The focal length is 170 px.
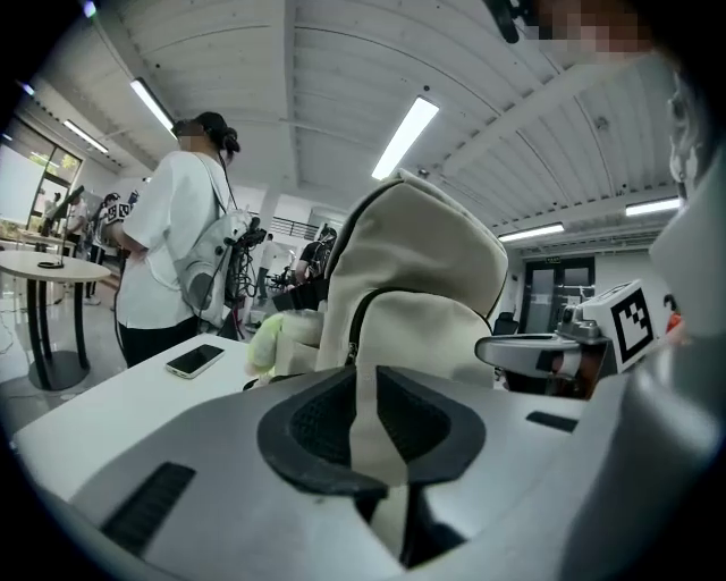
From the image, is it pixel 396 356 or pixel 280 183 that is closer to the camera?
pixel 396 356

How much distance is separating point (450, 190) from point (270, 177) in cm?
329.6

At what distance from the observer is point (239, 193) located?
11.201 feet

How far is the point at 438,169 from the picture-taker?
78.11 inches

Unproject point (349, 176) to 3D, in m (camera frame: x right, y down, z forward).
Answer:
(-0.252, -1.897, 2.689)

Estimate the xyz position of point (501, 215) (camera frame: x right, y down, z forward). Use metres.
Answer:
(2.549, -1.307, 2.552)

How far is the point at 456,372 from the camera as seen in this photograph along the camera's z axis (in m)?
0.190

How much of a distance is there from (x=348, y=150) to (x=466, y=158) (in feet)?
5.123

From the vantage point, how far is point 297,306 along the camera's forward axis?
0.678 feet

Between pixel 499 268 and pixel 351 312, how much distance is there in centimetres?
25.8

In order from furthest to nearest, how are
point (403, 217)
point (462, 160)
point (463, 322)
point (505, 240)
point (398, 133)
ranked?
point (505, 240) > point (462, 160) > point (398, 133) > point (463, 322) > point (403, 217)

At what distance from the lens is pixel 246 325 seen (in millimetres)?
2420

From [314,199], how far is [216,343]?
10.887 ft

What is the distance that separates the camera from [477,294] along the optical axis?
0.255 meters

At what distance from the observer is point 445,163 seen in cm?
184.2

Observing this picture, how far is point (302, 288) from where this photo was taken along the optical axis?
20.5cm

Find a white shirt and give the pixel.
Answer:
[182, 238]

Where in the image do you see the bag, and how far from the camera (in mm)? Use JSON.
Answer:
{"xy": [421, 262], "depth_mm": 208}

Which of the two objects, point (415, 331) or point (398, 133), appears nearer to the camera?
point (415, 331)
